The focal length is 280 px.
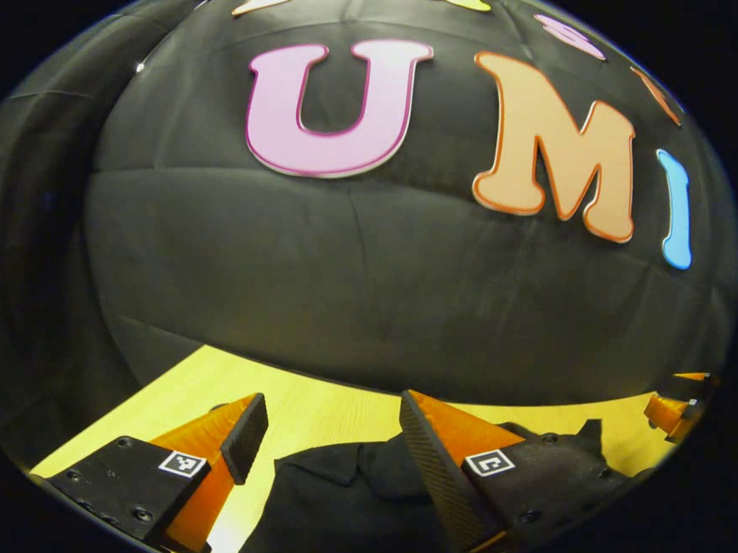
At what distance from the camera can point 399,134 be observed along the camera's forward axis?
1.028 feet

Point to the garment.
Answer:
[337,515]

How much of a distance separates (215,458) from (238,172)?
1.294ft

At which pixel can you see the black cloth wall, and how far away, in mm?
(388, 277), 368 mm

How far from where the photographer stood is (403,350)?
39.8 cm

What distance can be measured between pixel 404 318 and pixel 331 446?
0.725 ft

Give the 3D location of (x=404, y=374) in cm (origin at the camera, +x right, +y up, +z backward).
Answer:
(6.1, -18.0, -41.0)

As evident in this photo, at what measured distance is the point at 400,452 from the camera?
0.25 metres

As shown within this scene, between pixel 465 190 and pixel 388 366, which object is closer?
pixel 465 190

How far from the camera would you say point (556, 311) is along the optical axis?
13.50 inches

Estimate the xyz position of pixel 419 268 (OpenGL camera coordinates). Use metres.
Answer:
(0.069, 0.012, -0.362)

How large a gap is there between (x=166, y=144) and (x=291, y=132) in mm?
250

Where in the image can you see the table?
(303, 404)

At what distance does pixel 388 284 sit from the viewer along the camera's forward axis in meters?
0.37

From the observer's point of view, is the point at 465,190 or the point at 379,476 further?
the point at 465,190

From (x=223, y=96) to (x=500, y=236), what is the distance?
505mm

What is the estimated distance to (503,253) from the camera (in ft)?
1.12

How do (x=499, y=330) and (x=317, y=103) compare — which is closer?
(x=317, y=103)

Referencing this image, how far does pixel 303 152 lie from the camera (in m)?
0.33

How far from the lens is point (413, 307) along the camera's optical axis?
0.38 metres
